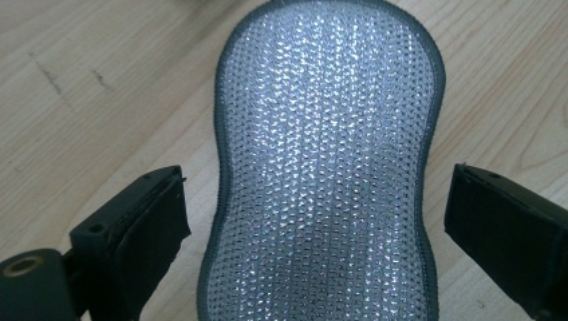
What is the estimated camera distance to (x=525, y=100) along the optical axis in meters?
0.13

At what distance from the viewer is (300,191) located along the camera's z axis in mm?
121

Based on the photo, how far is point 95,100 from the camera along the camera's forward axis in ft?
0.51

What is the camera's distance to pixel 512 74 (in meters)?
0.13

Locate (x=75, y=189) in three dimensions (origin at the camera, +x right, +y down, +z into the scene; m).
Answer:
(-0.109, 0.015, 0.151)

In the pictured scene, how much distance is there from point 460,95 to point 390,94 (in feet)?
0.13

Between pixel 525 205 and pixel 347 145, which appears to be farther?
pixel 347 145

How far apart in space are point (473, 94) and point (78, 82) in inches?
7.92

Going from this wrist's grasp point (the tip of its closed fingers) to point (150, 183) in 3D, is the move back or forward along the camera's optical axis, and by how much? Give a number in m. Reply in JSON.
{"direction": "back", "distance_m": 0.037}

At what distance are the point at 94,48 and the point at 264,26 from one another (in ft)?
0.32

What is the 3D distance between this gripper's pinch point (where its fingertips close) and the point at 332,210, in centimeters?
1.8

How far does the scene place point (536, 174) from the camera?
0.422ft

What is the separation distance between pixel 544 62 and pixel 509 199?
0.11m

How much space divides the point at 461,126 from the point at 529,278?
3.35 inches

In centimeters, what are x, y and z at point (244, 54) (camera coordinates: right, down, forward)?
(-1.8, -4.8, 12.9)

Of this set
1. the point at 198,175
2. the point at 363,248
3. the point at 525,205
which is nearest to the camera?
the point at 525,205

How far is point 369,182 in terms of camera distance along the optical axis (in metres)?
0.12

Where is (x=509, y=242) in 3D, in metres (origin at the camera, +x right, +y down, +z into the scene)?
(0.054, 0.020, 0.070)

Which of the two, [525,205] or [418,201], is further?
[418,201]

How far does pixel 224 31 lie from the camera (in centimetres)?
15.0

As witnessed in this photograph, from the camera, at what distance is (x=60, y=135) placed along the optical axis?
155mm

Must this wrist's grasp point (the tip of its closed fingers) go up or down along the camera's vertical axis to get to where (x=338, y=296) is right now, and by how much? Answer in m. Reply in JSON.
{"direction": "down", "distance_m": 0.047}

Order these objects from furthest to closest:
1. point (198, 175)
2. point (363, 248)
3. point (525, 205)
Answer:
point (198, 175)
point (363, 248)
point (525, 205)

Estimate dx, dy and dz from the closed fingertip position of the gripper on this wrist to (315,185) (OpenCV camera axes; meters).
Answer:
(0.003, 0.003, 0.007)

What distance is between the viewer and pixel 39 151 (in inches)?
6.11

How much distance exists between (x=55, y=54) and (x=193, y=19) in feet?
0.26

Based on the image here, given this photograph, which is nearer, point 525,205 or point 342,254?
point 525,205
